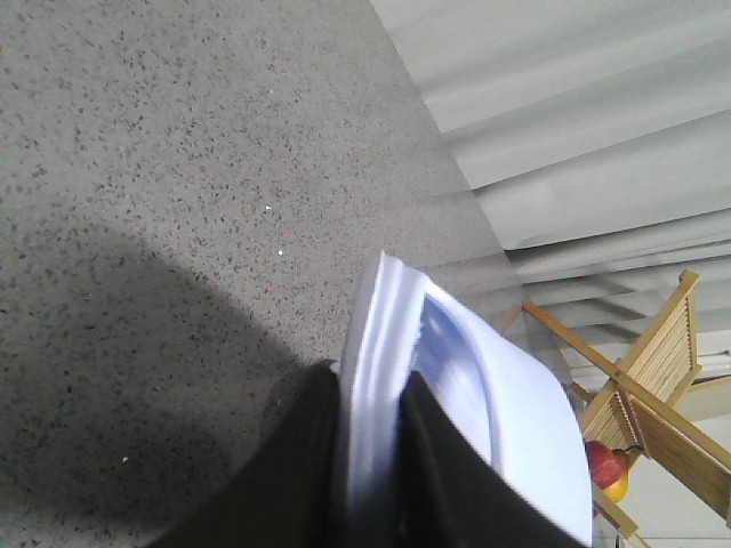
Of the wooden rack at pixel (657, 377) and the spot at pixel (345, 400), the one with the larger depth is the wooden rack at pixel (657, 377).
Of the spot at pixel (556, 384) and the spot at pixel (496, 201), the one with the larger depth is the spot at pixel (496, 201).
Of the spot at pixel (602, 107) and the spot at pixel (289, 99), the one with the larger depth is the spot at pixel (602, 107).
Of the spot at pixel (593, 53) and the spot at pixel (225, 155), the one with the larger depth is the spot at pixel (593, 53).
